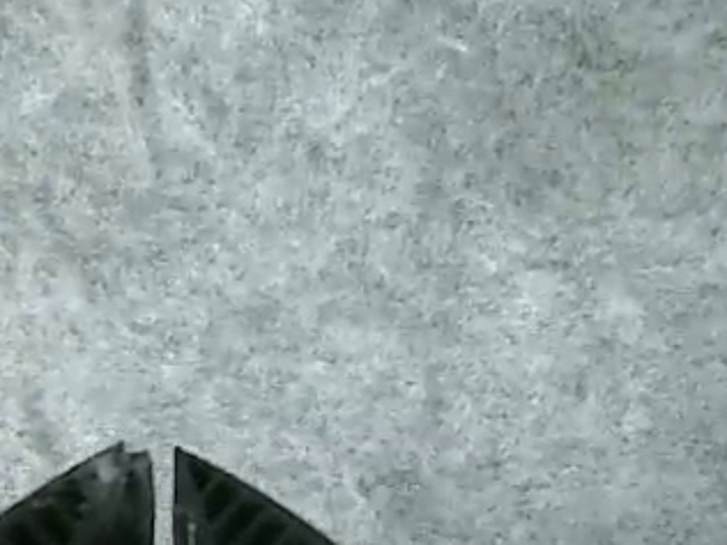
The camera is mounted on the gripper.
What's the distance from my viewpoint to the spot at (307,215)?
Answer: Depth: 0.177 m.
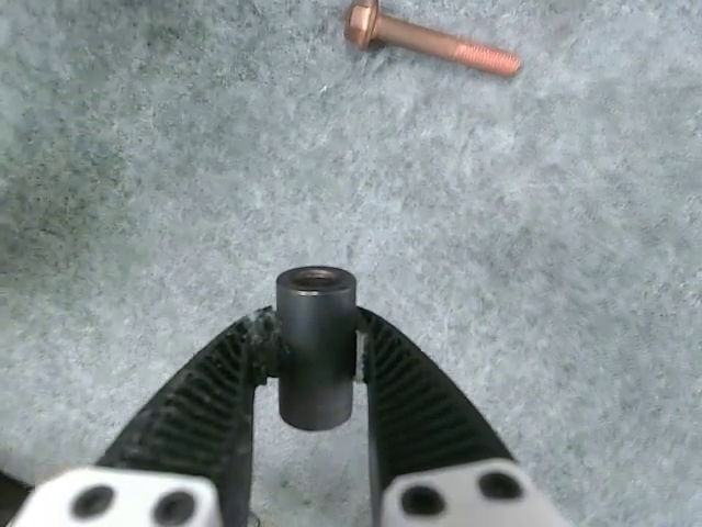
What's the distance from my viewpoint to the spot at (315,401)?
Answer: Depth: 0.124 m.
